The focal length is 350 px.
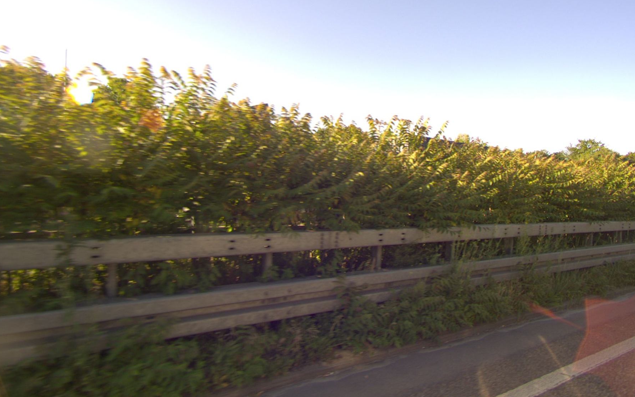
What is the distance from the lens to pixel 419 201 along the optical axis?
13.5ft

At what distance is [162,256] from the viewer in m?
2.78

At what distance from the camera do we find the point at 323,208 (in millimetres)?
3376

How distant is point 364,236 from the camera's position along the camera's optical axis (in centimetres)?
380

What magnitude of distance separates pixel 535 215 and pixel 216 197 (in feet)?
16.3

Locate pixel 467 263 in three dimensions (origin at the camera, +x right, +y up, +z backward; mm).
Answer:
(1746, -728, -4047)

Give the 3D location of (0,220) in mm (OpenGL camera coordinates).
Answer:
(-2184, -146, -2472)

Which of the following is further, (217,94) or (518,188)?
(518,188)

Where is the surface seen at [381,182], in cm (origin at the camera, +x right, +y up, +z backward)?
(75, 17, -411)

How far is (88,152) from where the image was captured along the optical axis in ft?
9.02

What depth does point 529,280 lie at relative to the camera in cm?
484

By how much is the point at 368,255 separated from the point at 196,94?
8.38 ft

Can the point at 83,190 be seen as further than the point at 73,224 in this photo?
Yes

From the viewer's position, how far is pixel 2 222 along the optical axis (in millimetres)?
2417

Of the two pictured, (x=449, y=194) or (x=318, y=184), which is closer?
(x=318, y=184)

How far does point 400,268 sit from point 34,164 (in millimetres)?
3599

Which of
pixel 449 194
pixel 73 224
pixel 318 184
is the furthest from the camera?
pixel 449 194

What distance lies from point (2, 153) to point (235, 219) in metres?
1.68

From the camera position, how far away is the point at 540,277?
489 centimetres

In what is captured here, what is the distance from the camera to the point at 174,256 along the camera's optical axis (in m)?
2.84

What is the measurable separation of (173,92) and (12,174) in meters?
1.53

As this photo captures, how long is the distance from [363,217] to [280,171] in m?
1.02

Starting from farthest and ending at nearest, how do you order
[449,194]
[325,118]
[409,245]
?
1. [325,118]
2. [449,194]
3. [409,245]
